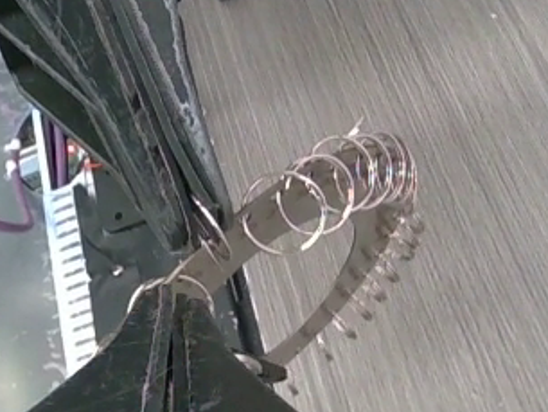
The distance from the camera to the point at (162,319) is 0.122 metres.
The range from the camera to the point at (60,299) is 0.506 metres.
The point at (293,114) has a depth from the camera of 0.520 metres.
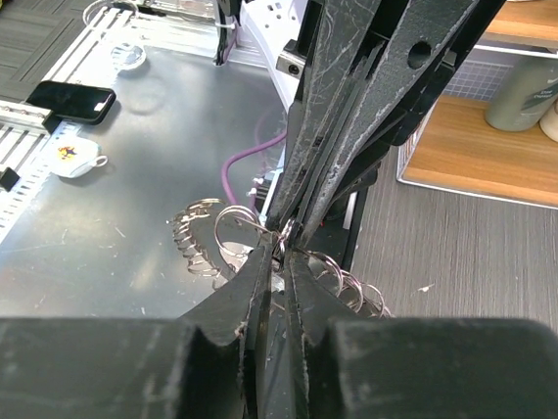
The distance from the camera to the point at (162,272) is 0.507 metres.
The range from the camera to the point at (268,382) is 0.443 metres.
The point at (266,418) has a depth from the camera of 0.425 metres.
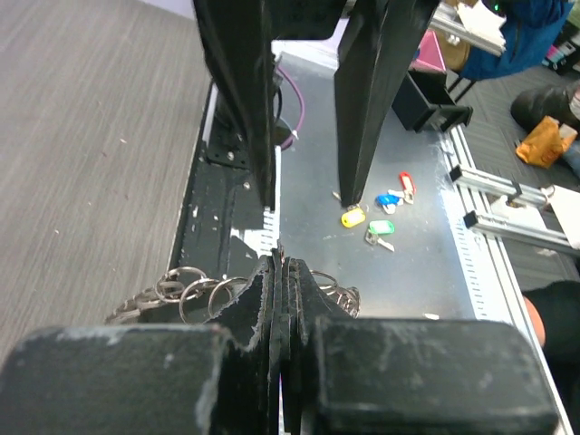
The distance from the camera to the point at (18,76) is 0.485 metres.
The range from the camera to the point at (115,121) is 0.504 metres.
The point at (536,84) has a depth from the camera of 3.597 metres.
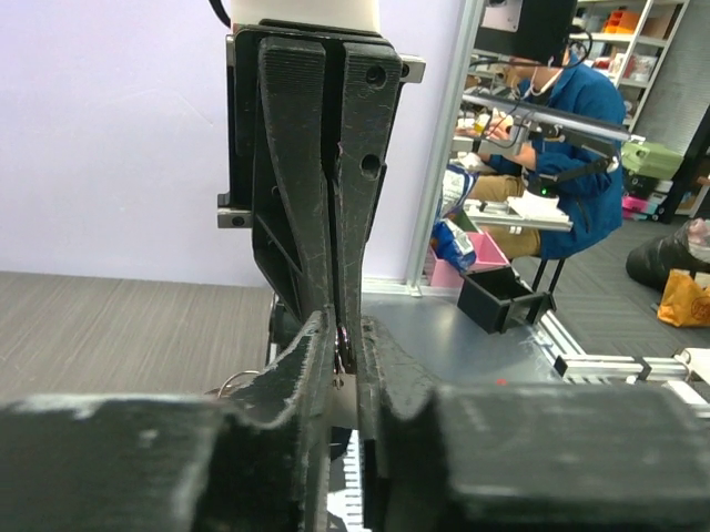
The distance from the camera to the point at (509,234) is 1.441 metres.
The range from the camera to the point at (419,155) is 0.839 metres.
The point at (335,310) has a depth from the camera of 0.164 metres.
